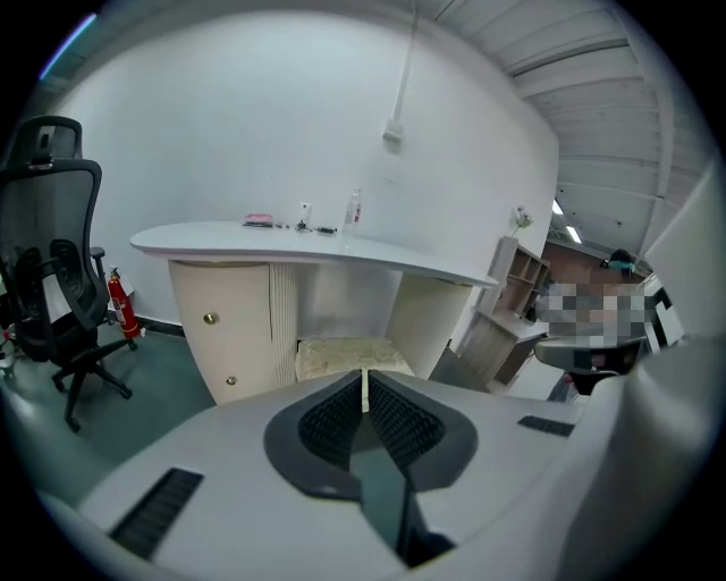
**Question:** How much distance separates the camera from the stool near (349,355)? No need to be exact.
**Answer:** 513 millimetres

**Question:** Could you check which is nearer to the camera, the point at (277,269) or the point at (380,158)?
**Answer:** The point at (277,269)

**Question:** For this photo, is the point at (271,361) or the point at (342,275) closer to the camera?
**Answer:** The point at (271,361)

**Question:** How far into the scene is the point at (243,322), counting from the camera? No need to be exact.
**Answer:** 342 millimetres

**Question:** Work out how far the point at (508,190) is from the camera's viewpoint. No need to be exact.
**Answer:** 952 millimetres

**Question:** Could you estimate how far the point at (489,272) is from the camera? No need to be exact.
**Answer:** 1176 millimetres

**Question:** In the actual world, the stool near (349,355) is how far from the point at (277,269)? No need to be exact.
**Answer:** 331 millimetres

